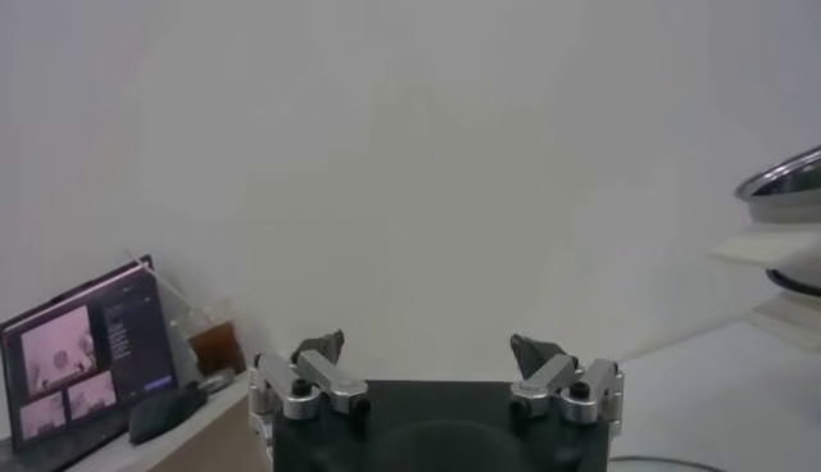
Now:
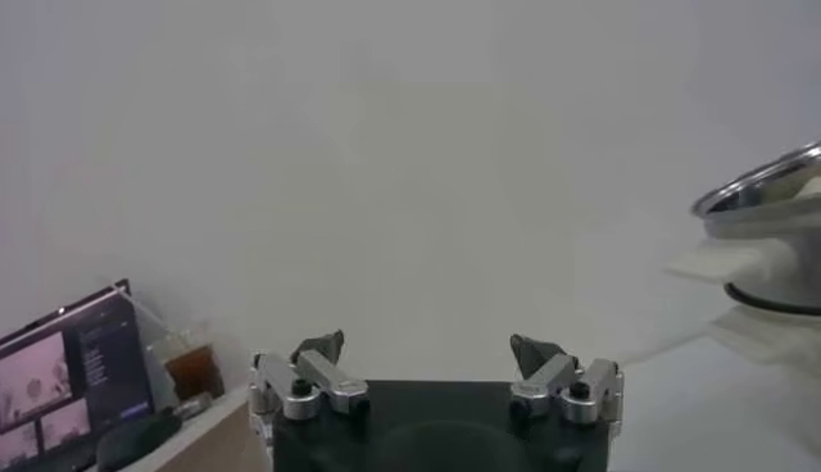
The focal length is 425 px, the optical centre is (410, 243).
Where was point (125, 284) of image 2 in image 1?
[148, 259]
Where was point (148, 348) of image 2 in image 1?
[171, 323]
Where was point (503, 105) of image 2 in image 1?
[532, 86]
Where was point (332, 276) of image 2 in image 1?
[354, 256]
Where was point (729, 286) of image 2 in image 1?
[772, 272]
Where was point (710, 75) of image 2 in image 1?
[749, 56]
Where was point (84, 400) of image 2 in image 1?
[108, 373]
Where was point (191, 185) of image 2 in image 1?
[214, 162]
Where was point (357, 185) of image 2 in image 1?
[380, 165]
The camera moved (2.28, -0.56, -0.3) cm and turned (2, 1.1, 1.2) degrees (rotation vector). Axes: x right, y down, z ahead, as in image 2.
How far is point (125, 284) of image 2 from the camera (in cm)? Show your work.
Same point in image 1: (148, 259)
Lens distortion: small
Corrected for the turn = (148, 259) rotated by (-2, -1.1, -1.2) degrees = (137, 280)
Shift in x = 137 - 125 = 12 px
Pixels from centre = 137 - 410 = -273 px
Depth = (focal length * move right - pixels from centre * move ahead) / shift = (425 * 2.28 - (-273) * (-0.3)) / 12 = (969 - 81.9) / 12 = 887.1 / 12 = 73.9 cm
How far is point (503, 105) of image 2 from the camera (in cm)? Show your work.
Same point in image 1: (532, 86)
Lens distortion: small
Corrected for the turn = (532, 86) rotated by (-2, -1.1, -1.2) degrees = (519, 101)
Shift in x = 519 - 503 = 16 px
Pixels from centre = 519 - 410 = 109 px
Depth = (focal length * move right - pixels from centre * move ahead) / shift = (425 * 2.28 - 109 * (-0.3)) / 16 = (969 - (-32.7)) / 16 = 1001.7 / 16 = 62.6 cm
